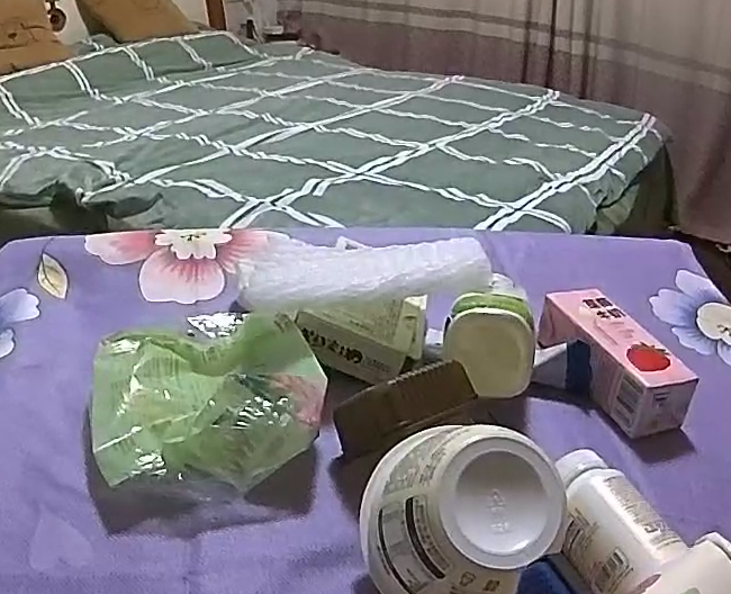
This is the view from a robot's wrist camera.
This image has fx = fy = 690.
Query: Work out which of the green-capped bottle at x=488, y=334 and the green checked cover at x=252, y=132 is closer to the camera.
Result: green-capped bottle
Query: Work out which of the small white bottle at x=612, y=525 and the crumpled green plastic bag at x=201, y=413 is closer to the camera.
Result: small white bottle
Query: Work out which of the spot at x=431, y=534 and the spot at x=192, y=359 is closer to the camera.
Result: spot at x=431, y=534
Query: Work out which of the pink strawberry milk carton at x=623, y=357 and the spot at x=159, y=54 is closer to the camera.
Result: pink strawberry milk carton at x=623, y=357
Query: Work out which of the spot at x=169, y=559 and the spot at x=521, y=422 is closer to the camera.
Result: spot at x=169, y=559
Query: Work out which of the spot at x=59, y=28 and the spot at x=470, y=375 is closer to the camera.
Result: spot at x=470, y=375
